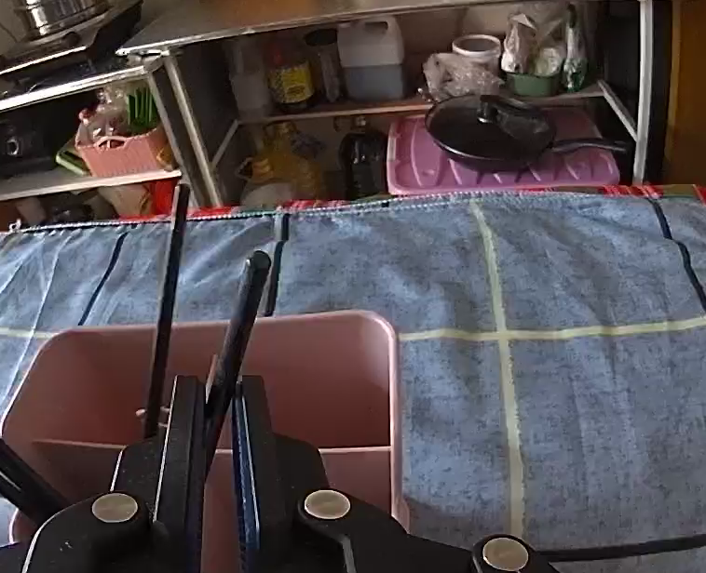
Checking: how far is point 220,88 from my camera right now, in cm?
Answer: around 137.8cm
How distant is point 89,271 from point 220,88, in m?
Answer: around 1.020m
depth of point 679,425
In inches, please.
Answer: around 11.7in
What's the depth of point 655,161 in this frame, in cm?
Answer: around 124.0cm
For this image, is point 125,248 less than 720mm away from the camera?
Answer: yes
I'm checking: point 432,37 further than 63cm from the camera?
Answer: yes
